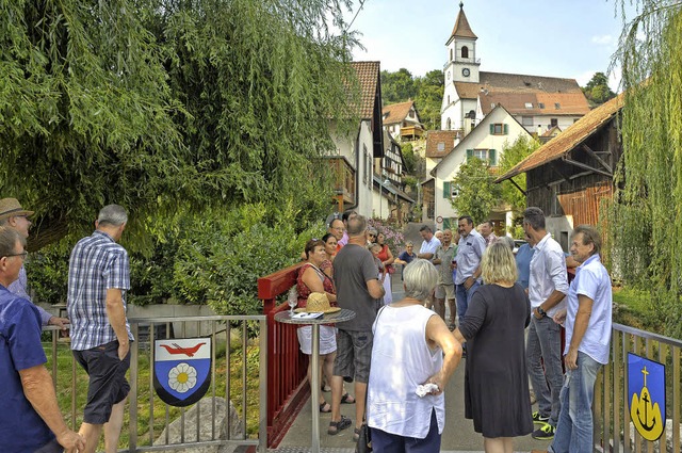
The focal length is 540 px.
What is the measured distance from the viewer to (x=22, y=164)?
4957 mm

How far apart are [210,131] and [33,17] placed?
7.16ft

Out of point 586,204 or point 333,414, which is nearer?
point 333,414

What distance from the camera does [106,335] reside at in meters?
3.81

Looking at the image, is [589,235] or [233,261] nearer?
[589,235]

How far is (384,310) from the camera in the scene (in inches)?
131

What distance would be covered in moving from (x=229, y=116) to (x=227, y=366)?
2.74 meters

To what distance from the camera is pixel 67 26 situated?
4.04m

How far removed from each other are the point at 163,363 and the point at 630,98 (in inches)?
265

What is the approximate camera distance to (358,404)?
4.87m

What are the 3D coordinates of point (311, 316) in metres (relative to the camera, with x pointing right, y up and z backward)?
(-0.23, -0.70, -4.27)

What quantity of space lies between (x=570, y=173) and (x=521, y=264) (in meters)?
20.9

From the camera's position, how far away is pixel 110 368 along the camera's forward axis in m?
3.85

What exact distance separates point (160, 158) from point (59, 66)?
4.73 ft

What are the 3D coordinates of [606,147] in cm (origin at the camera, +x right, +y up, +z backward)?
(1025, 304, -2100)

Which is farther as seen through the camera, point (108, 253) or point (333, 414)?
point (333, 414)

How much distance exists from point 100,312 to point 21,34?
1.95 meters

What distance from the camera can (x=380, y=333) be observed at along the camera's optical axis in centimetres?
327

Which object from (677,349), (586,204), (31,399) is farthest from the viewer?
(586,204)

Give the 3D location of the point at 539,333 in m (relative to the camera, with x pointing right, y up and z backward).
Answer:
(1.86, -1.00, -5.10)

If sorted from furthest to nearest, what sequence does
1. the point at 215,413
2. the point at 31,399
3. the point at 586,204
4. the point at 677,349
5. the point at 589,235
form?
1. the point at 586,204
2. the point at 215,413
3. the point at 589,235
4. the point at 677,349
5. the point at 31,399

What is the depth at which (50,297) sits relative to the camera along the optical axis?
494 inches

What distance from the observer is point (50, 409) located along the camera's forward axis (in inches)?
100
